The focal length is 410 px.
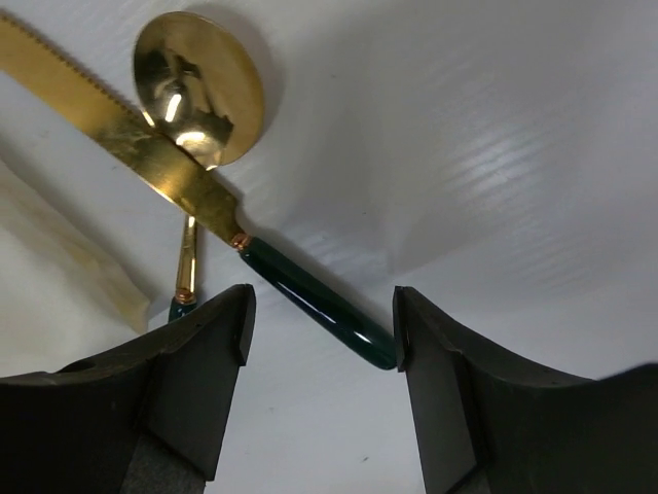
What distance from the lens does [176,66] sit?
0.117 m

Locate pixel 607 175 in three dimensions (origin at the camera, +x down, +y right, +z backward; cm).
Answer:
(-2.4, 9.3, -13.8)

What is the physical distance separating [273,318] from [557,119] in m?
0.129

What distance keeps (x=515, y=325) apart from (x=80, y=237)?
17.8cm

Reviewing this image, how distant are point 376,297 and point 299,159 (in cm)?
6.5

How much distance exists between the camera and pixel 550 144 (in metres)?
0.134

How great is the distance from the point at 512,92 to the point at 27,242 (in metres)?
0.169

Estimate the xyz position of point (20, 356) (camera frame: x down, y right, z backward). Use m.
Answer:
(0.050, -0.142, -0.178)

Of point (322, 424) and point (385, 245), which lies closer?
point (385, 245)

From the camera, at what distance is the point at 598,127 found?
0.429ft

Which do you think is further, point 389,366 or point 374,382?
point 374,382

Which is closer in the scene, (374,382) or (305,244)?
(305,244)

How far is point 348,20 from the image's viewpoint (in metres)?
0.117

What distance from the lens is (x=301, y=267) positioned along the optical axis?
158 millimetres

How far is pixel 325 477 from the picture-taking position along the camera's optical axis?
0.227 metres

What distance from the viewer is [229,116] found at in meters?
0.124

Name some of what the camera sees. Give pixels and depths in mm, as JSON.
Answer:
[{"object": "gold knife", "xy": [176, 165], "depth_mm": 136}, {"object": "spoon", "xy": [196, 77], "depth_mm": 117}]

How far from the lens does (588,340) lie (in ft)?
0.573
